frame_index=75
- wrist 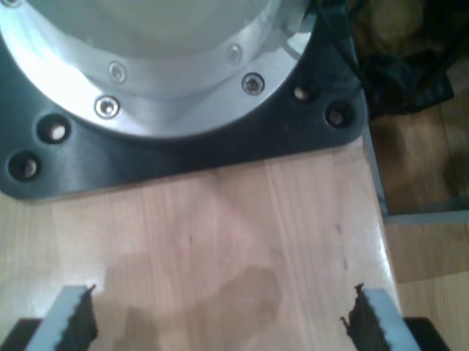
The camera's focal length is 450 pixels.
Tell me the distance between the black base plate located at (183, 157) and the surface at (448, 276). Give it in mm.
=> about 1077 mm
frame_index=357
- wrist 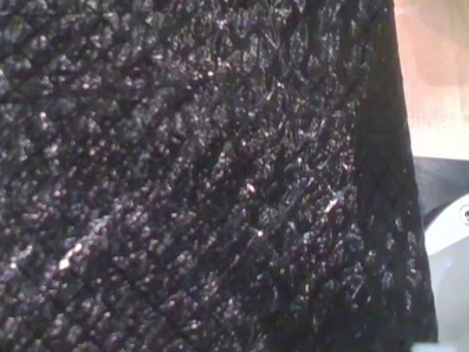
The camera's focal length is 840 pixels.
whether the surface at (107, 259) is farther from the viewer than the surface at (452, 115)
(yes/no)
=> no
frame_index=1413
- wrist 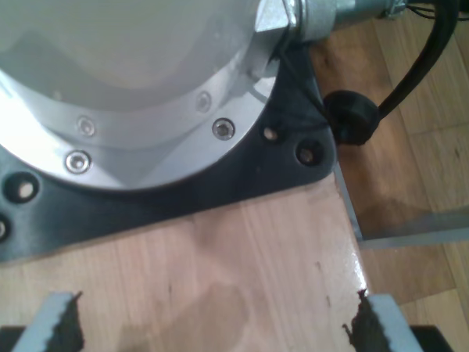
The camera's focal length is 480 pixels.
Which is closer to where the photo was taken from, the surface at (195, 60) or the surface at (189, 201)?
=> the surface at (195, 60)
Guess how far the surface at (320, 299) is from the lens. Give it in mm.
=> about 199 mm
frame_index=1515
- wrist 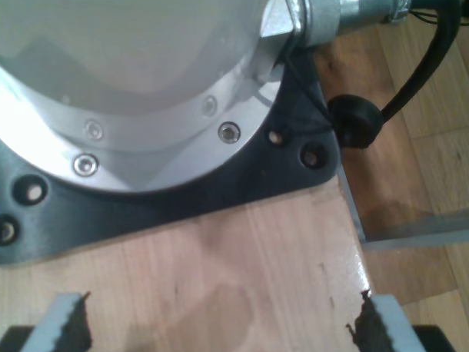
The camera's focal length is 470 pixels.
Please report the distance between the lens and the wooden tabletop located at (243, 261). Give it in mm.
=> about 196 mm
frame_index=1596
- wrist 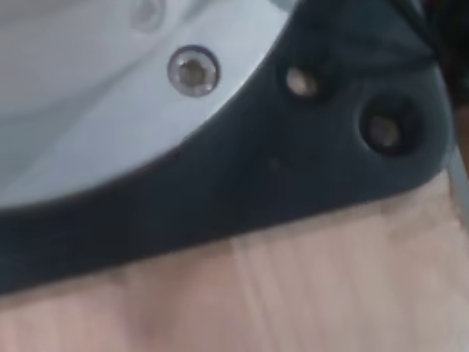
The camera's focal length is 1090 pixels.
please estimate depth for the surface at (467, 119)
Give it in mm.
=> about 1153 mm
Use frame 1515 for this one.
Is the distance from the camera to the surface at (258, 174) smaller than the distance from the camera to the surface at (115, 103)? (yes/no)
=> no
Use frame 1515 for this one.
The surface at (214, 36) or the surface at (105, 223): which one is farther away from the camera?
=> the surface at (105, 223)
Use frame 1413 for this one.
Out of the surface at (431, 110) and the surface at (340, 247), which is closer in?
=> the surface at (340, 247)
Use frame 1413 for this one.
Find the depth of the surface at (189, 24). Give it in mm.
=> about 112 mm
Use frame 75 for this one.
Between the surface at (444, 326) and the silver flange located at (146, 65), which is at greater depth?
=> the surface at (444, 326)
